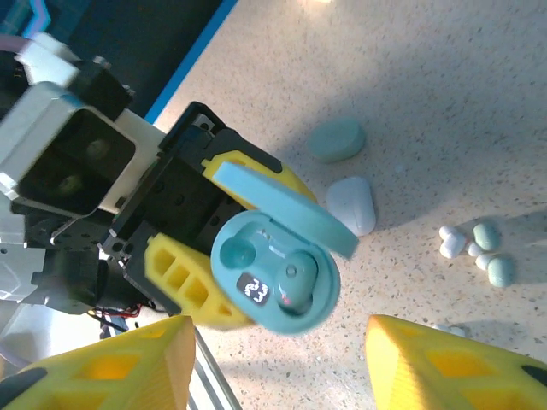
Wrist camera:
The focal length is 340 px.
Prompt: Estimate the distance from the camera to the lid at pixel (291, 209).
[A] 4.0 in
[B] 12.9 in
[C] 23.4 in
[D] 7.1 in
Response: A

Prompt: If I wanted my jaws lined up with the blue earbud at pixel (297, 273), how far would I slide sideways? Give it in inches.
Response: right: 0.3 in

Prompt: In tool terms, how much left/right and up/down until the tool tip points at the lid at pixel (291, 209)?
[A] right: 0.1 in / down: 1.1 in
[B] right: 0.1 in / up: 1.1 in
Response: B

Prompt: Along the gripper's forward direction, how far do the fingertips have left to the blue earbud at pixel (297, 273)?
[A] 1.3 in
[B] 2.3 in
[C] 8.0 in
[D] 4.3 in
Response: A

